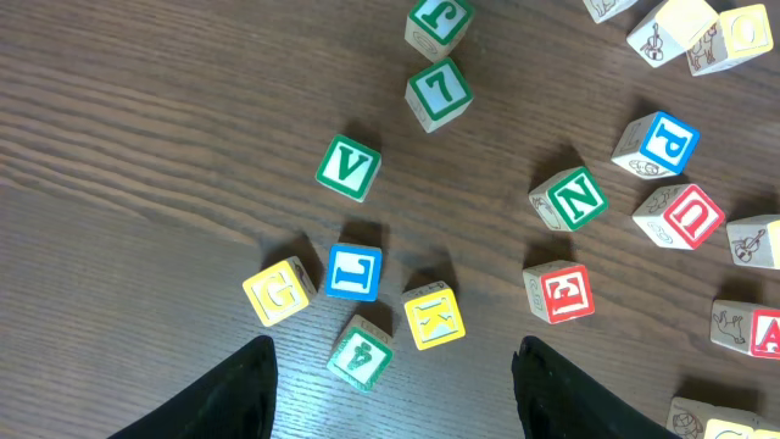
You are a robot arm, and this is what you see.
<question>Cropping slivers off the image's lower edge, which object is lost sooner, the yellow-faced cube @ x=280, y=288 or the block @ x=440, y=96?</question>
<answer>The yellow-faced cube.</answer>
<question>A point further along the ray from the yellow-faced cube @ x=280, y=288 past the green-faced cube @ x=569, y=201 lies on which side of the green-faced cube @ x=569, y=201, left or right?</question>
<answer>Right.</answer>
<question>To grab the green-faced cube @ x=569, y=201, should the gripper move toward the right or left side of the image?</question>
<answer>Right.</answer>
<question>Looking at the front of a transparency of this image, is the yellow-faced cube @ x=280, y=288 on the left or right of the block @ x=440, y=96?</question>
<answer>Left.</answer>
